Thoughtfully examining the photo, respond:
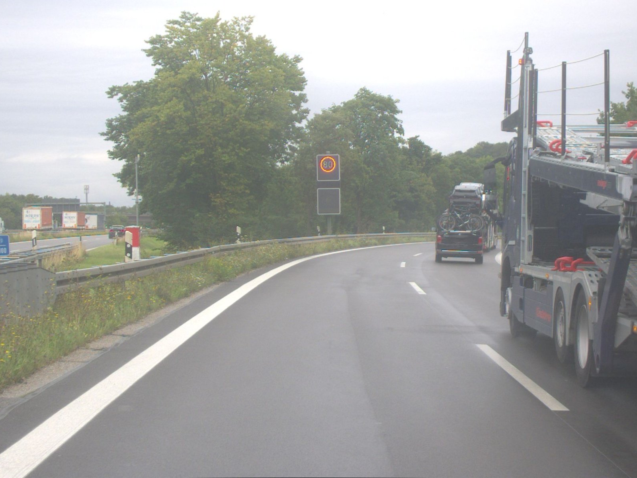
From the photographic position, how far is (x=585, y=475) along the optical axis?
27.7 ft

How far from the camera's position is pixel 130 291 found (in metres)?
20.2

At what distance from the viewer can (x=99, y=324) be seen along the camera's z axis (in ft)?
54.5

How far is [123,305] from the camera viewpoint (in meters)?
18.0

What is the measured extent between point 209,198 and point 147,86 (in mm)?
7381

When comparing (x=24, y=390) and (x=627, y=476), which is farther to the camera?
(x=24, y=390)

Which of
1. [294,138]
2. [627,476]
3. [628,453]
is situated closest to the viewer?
[627,476]

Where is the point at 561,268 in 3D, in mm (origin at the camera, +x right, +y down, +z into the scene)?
(2800, 335, 15732)

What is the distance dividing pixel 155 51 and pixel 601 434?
44.8 m

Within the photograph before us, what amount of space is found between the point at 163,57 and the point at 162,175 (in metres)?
4.40

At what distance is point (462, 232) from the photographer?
170 feet

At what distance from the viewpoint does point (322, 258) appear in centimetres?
5497

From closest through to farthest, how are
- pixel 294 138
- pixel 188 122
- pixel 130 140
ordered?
pixel 188 122 < pixel 294 138 < pixel 130 140

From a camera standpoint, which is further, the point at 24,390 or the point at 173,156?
the point at 173,156

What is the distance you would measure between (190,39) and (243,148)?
175 inches

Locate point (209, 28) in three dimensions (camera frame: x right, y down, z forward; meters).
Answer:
(-4.03, -7.67, 50.11)

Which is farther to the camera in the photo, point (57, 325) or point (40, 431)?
point (57, 325)

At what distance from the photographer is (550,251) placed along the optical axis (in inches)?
611

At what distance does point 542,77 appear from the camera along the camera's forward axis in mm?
15909

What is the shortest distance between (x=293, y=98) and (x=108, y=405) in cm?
4000

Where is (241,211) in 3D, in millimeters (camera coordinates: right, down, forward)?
(-2954, -1032, 52186)

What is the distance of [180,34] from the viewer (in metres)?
50.1

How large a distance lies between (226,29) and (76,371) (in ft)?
124
